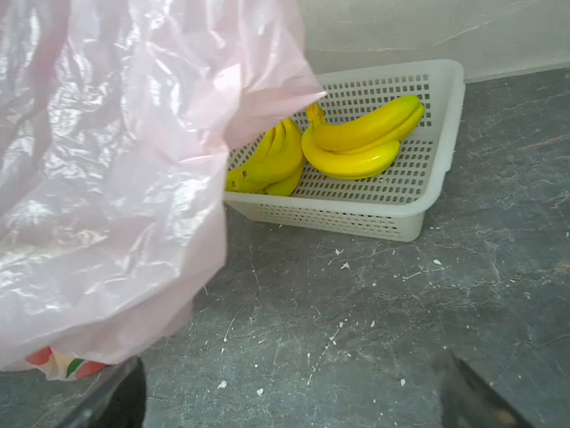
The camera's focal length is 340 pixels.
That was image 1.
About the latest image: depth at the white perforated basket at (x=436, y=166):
357 millimetres.
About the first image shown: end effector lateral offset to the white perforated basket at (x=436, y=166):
Right by 140 millimetres.
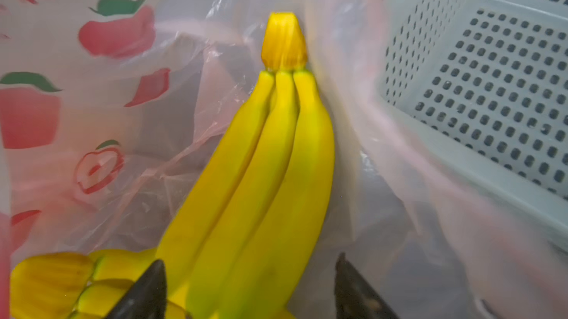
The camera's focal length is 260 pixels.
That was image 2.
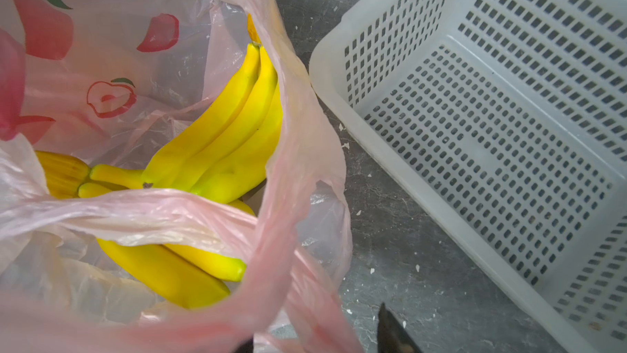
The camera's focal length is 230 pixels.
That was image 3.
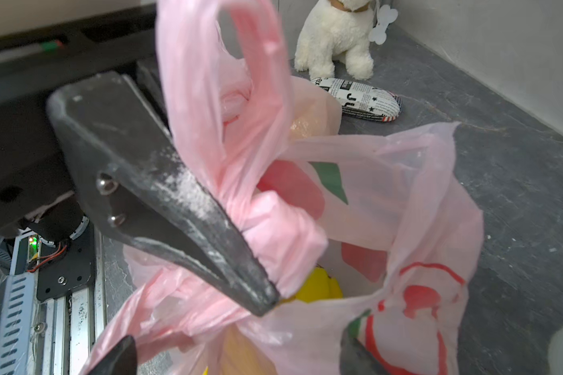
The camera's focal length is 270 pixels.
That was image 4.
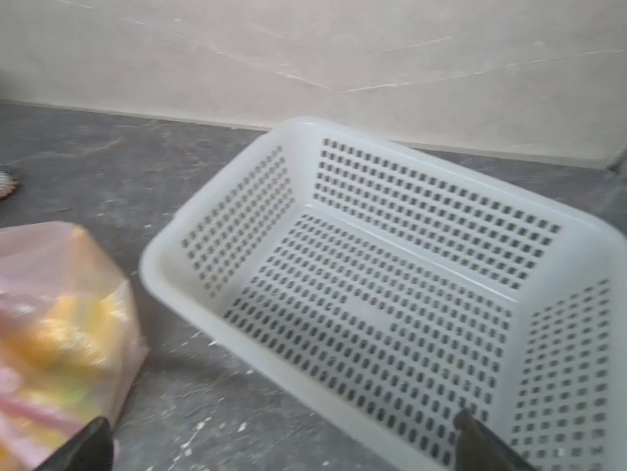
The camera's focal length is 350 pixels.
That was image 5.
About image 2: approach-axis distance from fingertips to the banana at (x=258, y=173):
78 millimetres.
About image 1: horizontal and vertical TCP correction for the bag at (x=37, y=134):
Left by 126 millimetres, then up by 31 millimetres.
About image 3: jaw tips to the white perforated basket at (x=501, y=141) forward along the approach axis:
220 millimetres.
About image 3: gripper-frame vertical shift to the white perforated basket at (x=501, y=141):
Up by 7 millimetres.
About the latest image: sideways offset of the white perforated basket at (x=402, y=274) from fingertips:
Right by 123 millimetres.
